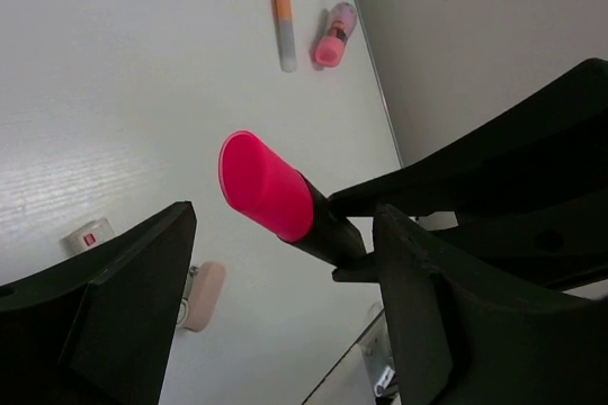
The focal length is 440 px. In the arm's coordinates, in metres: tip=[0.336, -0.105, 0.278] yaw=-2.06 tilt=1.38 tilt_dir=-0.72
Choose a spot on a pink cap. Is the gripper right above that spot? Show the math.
Pink cap: at (264, 189)
Going straight down, the gripper lands at: (279, 211)
Error right in the image ≈ -0.021 m
Error up in the image ≈ 0.000 m
Image right, in the arm's axes = (cos(yaw), sin(yaw)) = (cos(-2.06), sin(-2.06)) = (-0.470, -0.883)
Image up, in the arm's axes = (-sin(yaw), cos(yaw)) = (0.883, -0.470)
Move = error right × image right + error up × image up = -0.021 × (-0.470, -0.883) + 0.000 × (0.883, -0.470) = (0.010, 0.019) m
Target = tip + move = (0.336, -0.105) + (0.010, 0.019) = (0.346, -0.086) m
Length of the move = √(0.010² + 0.019²) = 0.021 m
Lined up (within 0.02 m)? 0.021 ≥ 0.02, so no
